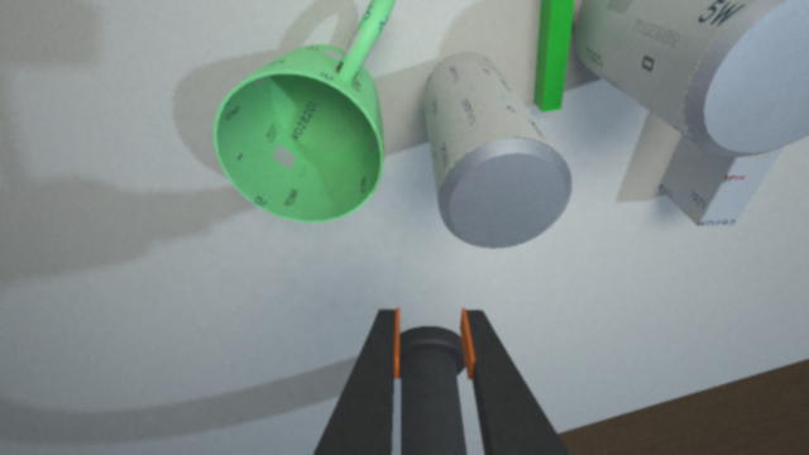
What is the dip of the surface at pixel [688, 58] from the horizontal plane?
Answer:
90°
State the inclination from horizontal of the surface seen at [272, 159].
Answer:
85°
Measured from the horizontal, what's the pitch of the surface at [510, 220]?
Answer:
0°
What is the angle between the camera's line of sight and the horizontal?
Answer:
52°
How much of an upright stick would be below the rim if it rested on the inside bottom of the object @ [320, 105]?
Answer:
3.0 in
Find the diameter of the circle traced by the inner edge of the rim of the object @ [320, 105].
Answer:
3.2 in
